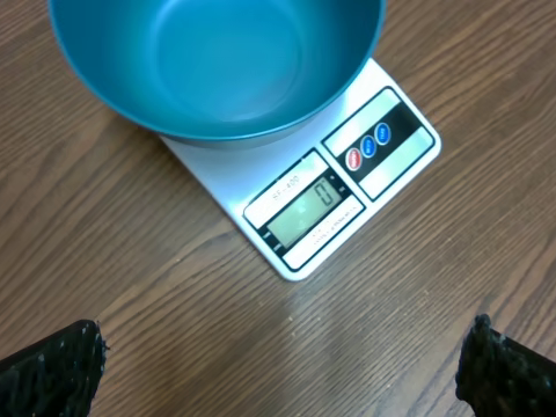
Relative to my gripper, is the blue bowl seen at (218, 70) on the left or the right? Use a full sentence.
Relative to the end effector, the blue bowl falls on the left.
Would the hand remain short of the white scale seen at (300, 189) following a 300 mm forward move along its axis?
No
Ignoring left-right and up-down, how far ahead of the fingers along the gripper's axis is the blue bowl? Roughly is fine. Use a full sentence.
To be level with the blue bowl, the gripper must still advance 190 mm.
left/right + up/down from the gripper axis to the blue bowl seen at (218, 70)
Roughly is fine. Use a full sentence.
In the gripper frame, pointing the fingers straight at the blue bowl seen at (218, 70) calls for a shift of 45 mm to the left and 46 mm up.
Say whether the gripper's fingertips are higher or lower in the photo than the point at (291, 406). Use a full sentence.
In the photo, the gripper's fingertips appear higher than the point at (291, 406).
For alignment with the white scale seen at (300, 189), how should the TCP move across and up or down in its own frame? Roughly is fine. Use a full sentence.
In the gripper frame, pointing the fingers straight at the white scale seen at (300, 189) calls for a shift of 9 mm to the right and 28 mm down.
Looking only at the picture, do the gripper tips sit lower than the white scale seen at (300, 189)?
Yes.
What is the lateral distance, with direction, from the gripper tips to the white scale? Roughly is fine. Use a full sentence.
Measured left/right from the fingertips, the white scale sits 9 mm to the right.
